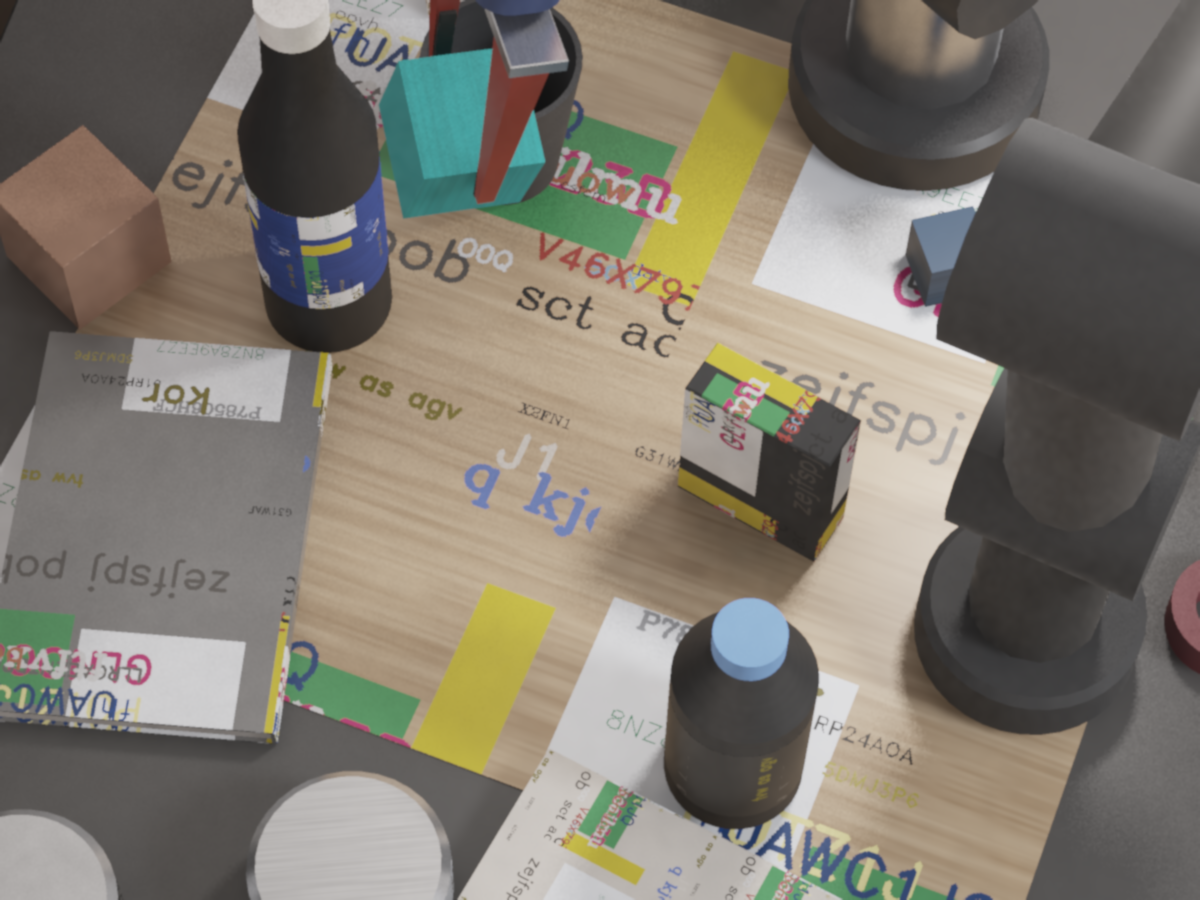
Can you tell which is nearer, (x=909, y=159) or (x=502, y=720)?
(x=502, y=720)

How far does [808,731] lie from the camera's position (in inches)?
48.95

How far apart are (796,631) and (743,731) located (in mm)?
50

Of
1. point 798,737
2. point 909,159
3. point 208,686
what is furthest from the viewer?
point 909,159

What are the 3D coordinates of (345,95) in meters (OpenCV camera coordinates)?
(-0.107, -0.149, 1.269)

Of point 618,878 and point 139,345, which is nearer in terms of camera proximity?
point 618,878

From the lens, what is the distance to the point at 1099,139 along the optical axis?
3.117ft

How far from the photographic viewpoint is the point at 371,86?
147.7cm

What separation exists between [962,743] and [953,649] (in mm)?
46

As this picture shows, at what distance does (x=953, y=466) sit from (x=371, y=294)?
0.277 metres

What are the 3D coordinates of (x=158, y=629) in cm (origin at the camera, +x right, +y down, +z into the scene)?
(-19.3, 7.9, 132.2)

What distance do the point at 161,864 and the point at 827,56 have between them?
0.496 metres

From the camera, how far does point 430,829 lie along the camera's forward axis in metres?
1.256

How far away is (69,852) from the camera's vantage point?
124.9 centimetres

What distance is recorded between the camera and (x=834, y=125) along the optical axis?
143.1 cm

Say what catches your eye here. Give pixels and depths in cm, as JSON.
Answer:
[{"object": "block", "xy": [82, 227], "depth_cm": 137.1}]

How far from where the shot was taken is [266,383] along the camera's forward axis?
4.536ft

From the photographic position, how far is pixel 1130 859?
4.233ft
